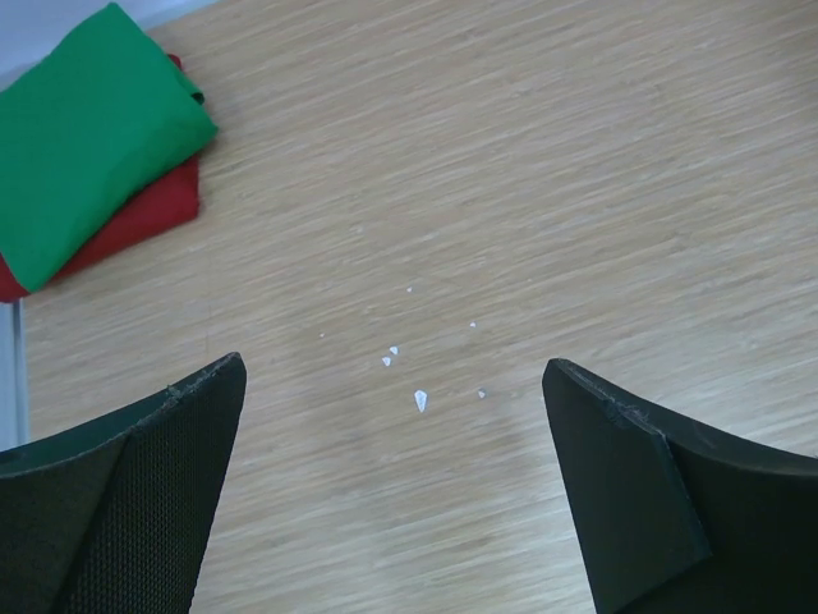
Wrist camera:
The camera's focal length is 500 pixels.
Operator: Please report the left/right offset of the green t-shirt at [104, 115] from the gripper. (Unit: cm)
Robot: Left 26.6 cm.
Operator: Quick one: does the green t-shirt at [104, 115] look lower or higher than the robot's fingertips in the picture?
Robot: Higher.
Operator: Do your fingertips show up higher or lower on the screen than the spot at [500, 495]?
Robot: Higher.
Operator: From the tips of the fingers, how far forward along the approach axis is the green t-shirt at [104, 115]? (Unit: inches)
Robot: ~13.2 in.
